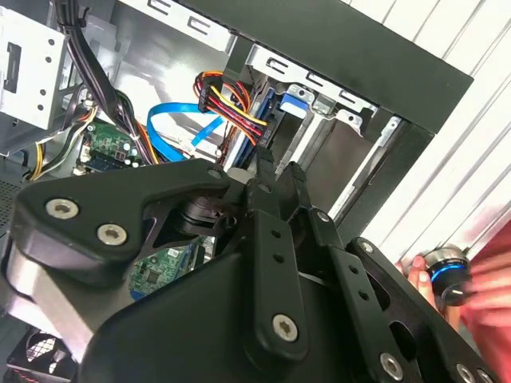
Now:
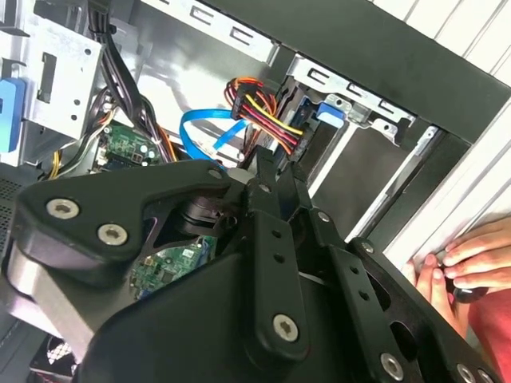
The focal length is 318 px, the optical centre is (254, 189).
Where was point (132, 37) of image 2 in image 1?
[110, 34]
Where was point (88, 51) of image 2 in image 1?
[51, 41]
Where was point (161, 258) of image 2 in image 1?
[147, 258]
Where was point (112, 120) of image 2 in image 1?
[95, 118]
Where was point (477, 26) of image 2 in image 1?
[457, 25]
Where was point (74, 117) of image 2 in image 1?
[41, 107]
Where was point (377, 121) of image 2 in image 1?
[341, 112]
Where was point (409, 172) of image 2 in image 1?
[374, 164]
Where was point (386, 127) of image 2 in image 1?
[350, 118]
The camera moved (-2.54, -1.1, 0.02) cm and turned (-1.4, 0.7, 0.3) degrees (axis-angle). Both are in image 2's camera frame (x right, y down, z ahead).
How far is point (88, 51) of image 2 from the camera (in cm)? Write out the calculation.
Match in image 1: (51, 41)
Lens distortion: small
With the camera's turn undone = (51, 41) rotated by (1.4, -0.7, -0.3) degrees = (42, 31)
Parallax in x = 42 - 88 = -46 px
Pixels from centre = 42 - 254 = -212 px
Depth = (focal length · move right - pixels from centre · move ahead) / parallax = (318 · (-2.54) - (-212) · 0.02) / (-46) = (-807.72 - (-4.24)) / (-46) = -803.48 / (-46) = 17.5 cm
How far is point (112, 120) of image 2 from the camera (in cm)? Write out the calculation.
Match in image 1: (95, 118)
Lens distortion: small
With the camera's turn undone = (95, 118) rotated by (1.4, -0.7, -0.3) degrees = (89, 110)
Parallax in x = 89 - 112 = -23 px
Pixels from centre = 89 - 254 = -165 px
Depth = (focal length · move right - pixels from centre · move ahead) / parallax = (318 · (-2.54) - (-165) · 0.02) / (-23) = (-807.72 - (-3.3)) / (-23) = -804.42 / (-23) = 35.0 cm
